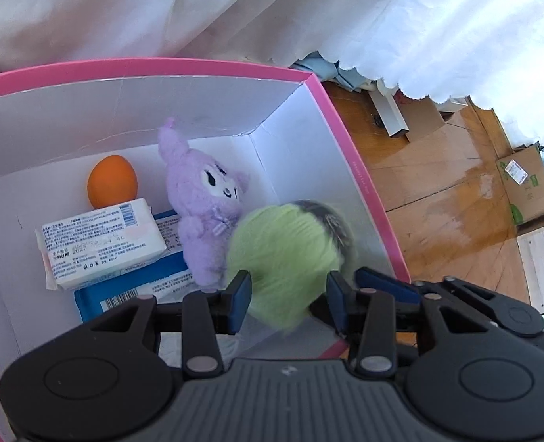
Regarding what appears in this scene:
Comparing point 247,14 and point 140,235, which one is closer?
point 140,235

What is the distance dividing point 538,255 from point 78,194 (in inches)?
63.70

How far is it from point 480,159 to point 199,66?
1.235 meters

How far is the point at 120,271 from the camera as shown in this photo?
172 mm

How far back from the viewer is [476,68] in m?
0.214

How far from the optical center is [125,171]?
0.192 m

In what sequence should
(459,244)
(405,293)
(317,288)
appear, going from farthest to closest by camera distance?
(459,244) > (405,293) > (317,288)

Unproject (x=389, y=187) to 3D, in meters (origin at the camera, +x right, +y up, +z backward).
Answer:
(0.194, 0.054, -0.462)

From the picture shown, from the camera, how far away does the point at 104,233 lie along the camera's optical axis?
0.165 m

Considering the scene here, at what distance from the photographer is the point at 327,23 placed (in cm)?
27.0

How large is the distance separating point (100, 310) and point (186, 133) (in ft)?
0.551

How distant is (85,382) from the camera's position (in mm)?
49

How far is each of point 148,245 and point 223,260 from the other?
51 mm

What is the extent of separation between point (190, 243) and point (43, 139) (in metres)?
0.131

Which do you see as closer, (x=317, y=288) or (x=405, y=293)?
(x=317, y=288)

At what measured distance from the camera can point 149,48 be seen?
0.169 m

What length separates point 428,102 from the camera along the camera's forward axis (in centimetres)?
48.3

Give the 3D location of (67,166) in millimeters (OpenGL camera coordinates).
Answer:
(-165, 42, -193)

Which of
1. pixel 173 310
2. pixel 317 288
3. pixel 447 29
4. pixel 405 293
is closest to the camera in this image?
pixel 173 310

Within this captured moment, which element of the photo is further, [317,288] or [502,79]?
[502,79]

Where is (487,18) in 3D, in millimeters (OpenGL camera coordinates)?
(197, 185, -167)

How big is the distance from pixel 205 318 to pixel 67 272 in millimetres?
117

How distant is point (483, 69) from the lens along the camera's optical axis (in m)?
0.214
